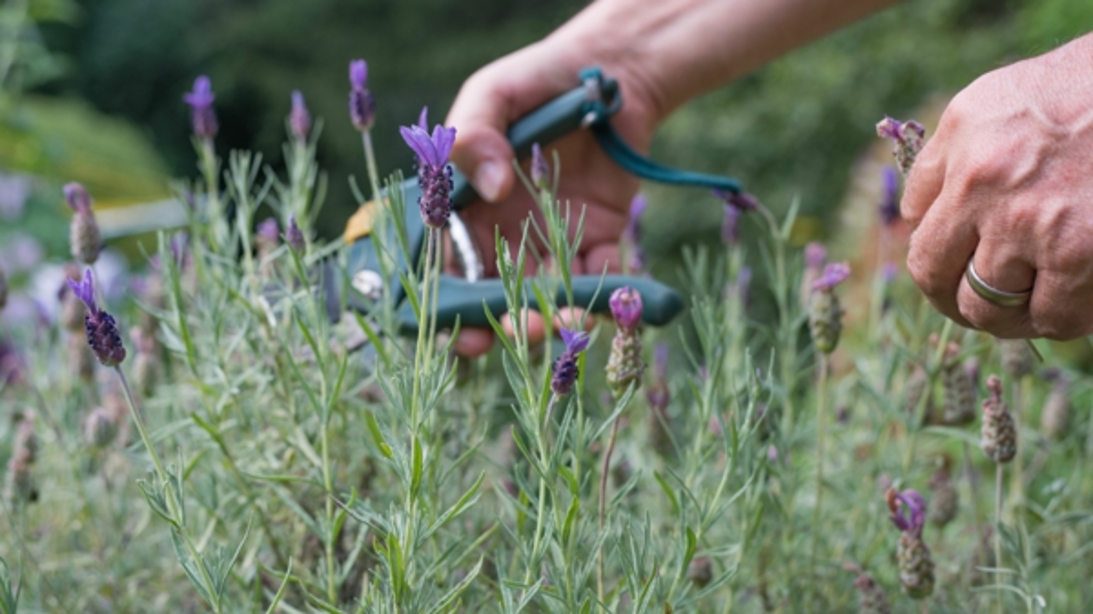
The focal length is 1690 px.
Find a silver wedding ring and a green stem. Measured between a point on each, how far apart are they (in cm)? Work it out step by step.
Silver wedding ring: pixel (993, 290), depth ≈ 59.9 cm
Green stem: pixel (818, 456), depth ≈ 72.8 cm
Difference across the image ≈ 8.2 cm
Depth difference = 72.8 − 59.9 = 12.9 cm
Straight-line distance = √(difference across the image² + depth difference²) = √(8.2² + 12.9²) = 15.3 cm
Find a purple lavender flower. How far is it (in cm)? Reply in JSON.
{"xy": [432, 168], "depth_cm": 55.7}
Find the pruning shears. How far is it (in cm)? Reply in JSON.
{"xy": [489, 290], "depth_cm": 75.2}
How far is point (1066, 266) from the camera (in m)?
0.573
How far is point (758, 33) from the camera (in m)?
0.881
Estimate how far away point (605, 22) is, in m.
0.906
